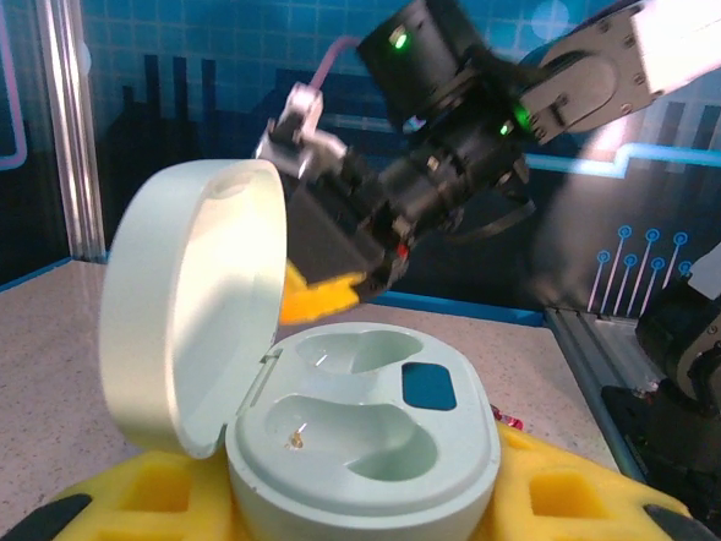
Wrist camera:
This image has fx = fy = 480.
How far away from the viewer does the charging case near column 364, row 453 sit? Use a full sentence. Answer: The estimated depth of the charging case near column 364, row 453 from the camera is 68 millimeters.
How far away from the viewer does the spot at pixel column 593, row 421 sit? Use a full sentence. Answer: The estimated depth of the spot at pixel column 593, row 421 from the camera is 451 millimeters.
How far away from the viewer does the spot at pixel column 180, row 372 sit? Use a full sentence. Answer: The estimated depth of the spot at pixel column 180, row 372 from the camera is 69 millimeters.
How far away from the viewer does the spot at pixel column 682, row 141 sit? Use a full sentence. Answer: The estimated depth of the spot at pixel column 682, row 141 from the camera is 605 millimeters.
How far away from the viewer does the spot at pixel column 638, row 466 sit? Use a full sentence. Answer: The estimated depth of the spot at pixel column 638, row 466 from the camera is 396 millimeters.
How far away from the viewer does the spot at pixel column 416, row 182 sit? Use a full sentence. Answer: The estimated depth of the spot at pixel column 416, row 182 from the camera is 299 millimeters.
